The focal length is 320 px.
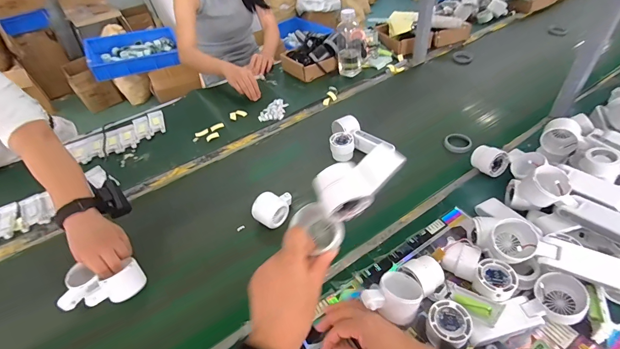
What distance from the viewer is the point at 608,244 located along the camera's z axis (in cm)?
47.3

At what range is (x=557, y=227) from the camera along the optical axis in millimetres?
520

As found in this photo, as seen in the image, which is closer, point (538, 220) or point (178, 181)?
point (538, 220)

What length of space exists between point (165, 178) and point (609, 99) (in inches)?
42.43

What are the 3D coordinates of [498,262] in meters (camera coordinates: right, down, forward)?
(0.278, 0.130, 0.473)

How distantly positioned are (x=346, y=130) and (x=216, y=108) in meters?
0.413

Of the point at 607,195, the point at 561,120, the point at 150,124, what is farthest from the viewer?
the point at 150,124

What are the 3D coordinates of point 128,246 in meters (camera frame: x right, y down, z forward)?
(-0.316, 0.125, 0.573)

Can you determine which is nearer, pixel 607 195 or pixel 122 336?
pixel 607 195

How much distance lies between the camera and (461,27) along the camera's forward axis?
1.058 meters

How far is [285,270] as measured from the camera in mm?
334

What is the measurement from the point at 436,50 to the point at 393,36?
0.164 m

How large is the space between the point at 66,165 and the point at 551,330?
848 mm

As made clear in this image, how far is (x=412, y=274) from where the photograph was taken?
46.9 cm

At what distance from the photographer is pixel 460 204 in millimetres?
623

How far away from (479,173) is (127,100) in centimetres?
251.8

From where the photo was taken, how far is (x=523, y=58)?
4.252 feet

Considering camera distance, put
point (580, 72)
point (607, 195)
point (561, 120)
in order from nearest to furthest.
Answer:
1. point (607, 195)
2. point (561, 120)
3. point (580, 72)

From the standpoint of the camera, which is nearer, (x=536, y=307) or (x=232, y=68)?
(x=536, y=307)

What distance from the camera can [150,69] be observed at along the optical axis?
2.263 metres

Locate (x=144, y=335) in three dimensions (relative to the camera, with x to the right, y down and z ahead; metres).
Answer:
(-0.365, 0.353, 0.730)

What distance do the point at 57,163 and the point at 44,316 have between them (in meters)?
0.270

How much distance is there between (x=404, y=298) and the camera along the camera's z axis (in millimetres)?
438
